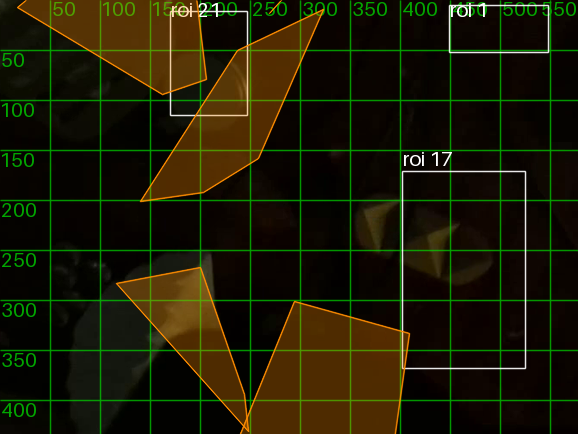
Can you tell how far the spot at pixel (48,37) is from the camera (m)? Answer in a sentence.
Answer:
From where the picture was taken, the spot at pixel (48,37) is about 0.325 meters away.
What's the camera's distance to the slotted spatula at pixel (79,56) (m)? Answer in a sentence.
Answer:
The slotted spatula at pixel (79,56) appears at a camera distance of 0.327 meters.
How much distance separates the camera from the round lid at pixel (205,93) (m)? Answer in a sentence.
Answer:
The z-distance from the camera to the round lid at pixel (205,93) is 0.329 meters.
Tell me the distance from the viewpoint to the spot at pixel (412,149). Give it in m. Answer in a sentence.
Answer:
The estimated depth of the spot at pixel (412,149) from the camera is 0.317 meters.
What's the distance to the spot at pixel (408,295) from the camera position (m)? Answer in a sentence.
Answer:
The distance between the lens and the spot at pixel (408,295) is 0.366 meters.
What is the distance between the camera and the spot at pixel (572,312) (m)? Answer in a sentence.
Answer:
Along the camera's viewing axis, the spot at pixel (572,312) is 0.336 meters out.
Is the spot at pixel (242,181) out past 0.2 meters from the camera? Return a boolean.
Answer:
true
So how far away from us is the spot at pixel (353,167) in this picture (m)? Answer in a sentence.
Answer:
The distance from the camera to the spot at pixel (353,167) comes out to 0.333 meters.
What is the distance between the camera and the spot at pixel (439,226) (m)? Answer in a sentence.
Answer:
The range from the camera to the spot at pixel (439,226) is 0.324 meters.
